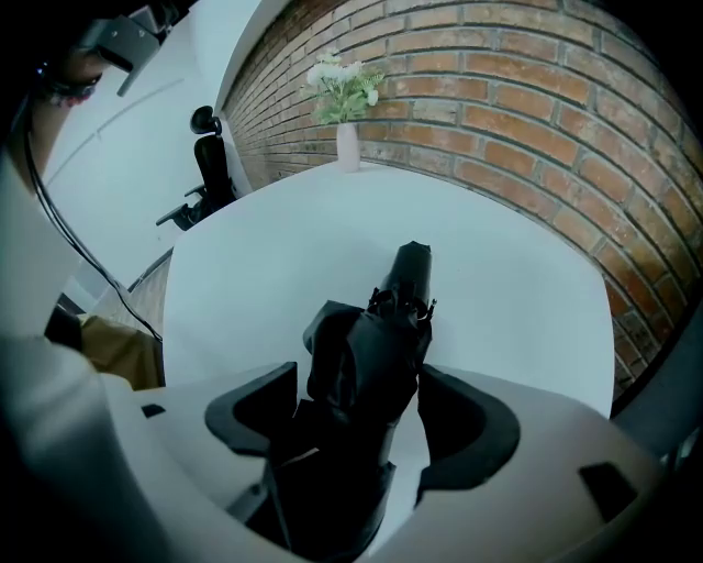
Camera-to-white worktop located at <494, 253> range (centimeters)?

19

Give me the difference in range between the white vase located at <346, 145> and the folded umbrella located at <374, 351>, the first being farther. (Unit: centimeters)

27

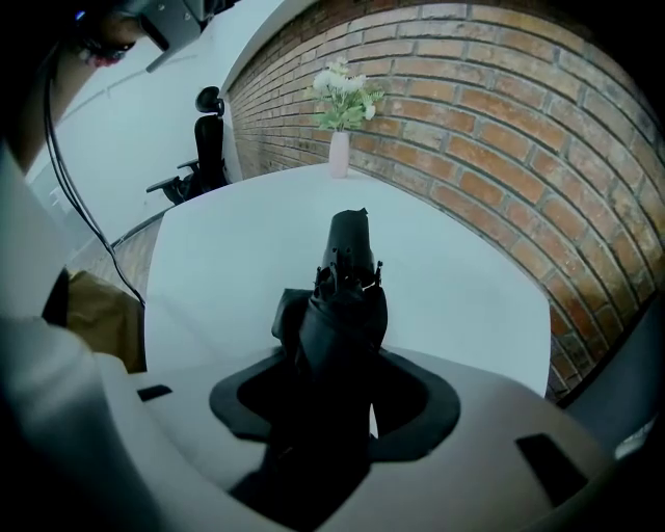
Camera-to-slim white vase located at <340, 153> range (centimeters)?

38

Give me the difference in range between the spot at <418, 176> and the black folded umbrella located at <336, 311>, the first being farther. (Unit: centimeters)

28

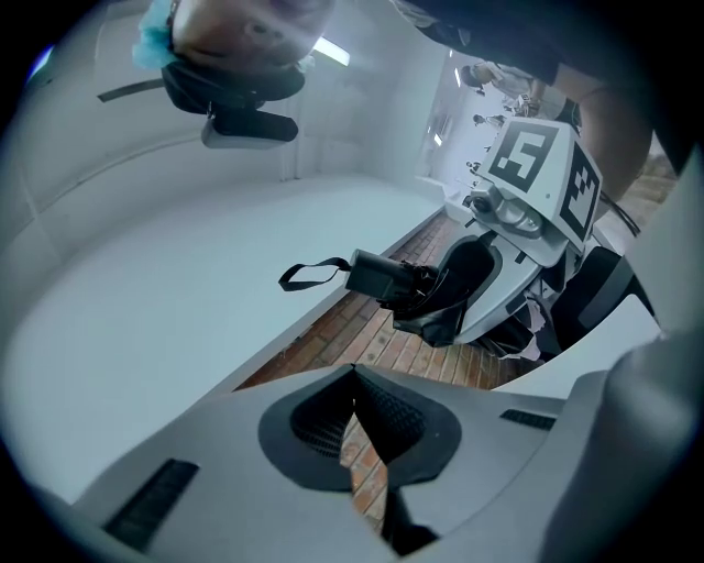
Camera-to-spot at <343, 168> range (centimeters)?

241

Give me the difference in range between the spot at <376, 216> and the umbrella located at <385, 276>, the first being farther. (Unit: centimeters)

105

